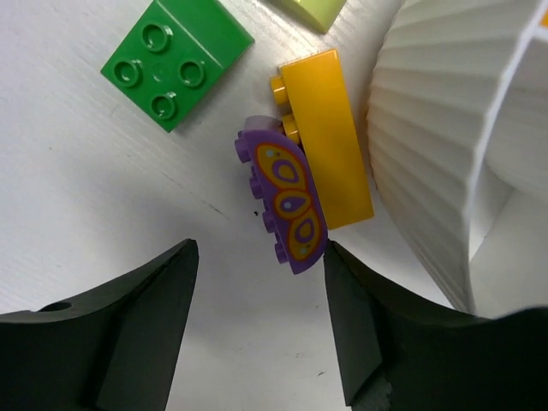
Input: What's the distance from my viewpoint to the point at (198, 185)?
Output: 15.7 centimetres
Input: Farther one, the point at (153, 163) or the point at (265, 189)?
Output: the point at (153, 163)
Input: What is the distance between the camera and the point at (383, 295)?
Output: 8.6 centimetres
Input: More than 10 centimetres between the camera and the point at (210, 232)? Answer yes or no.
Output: yes
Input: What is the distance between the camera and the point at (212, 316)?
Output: 19.0 centimetres
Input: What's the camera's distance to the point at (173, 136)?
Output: 14.7 centimetres
